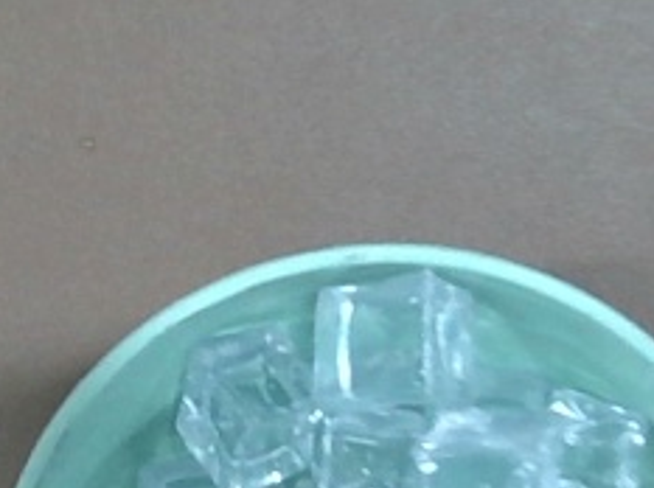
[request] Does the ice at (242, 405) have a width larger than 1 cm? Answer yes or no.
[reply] Yes
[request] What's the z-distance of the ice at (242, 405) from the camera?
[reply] 188 mm
